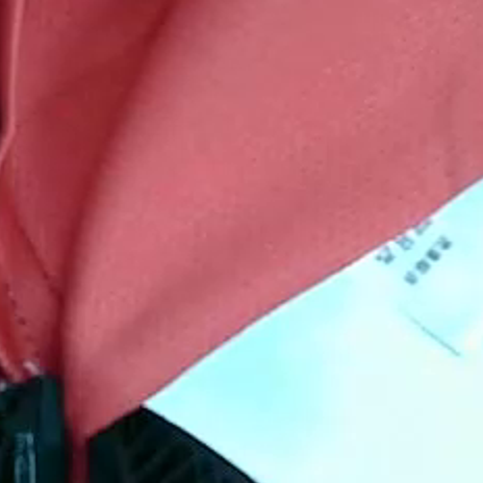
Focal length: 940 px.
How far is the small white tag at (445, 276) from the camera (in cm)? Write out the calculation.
True span ≈ 1.7 cm
Endpoints: (410, 319), (473, 242)
Apparent span = √((473 − 410)² + (319 − 242)²) = 99 px
Depth = focal length × true span ÷ apparent span = 940 × 1.7 ÷ 99 = 16.1 cm
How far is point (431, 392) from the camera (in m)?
0.167
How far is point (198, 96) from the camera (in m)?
0.134
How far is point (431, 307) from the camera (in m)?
0.161
